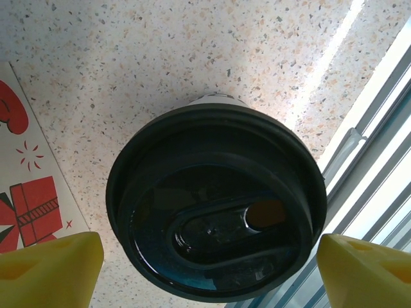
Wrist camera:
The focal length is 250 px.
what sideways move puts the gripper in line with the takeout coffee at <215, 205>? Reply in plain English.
To line the gripper up with the takeout coffee at <215, 205>, it needs to move 0.2 centimeters right.
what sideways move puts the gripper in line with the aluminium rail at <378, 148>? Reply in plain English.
To line the gripper up with the aluminium rail at <378, 148>, it needs to move 13.9 centimeters right.
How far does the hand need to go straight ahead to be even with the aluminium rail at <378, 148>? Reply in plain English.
Measured along the approach axis, the fingertips are short of the aluminium rail at <378, 148> by 11.9 centimeters.
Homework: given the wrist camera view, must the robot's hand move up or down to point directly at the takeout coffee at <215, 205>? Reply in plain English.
In this camera frame, the fingers aim at the takeout coffee at <215, 205> once they move up.
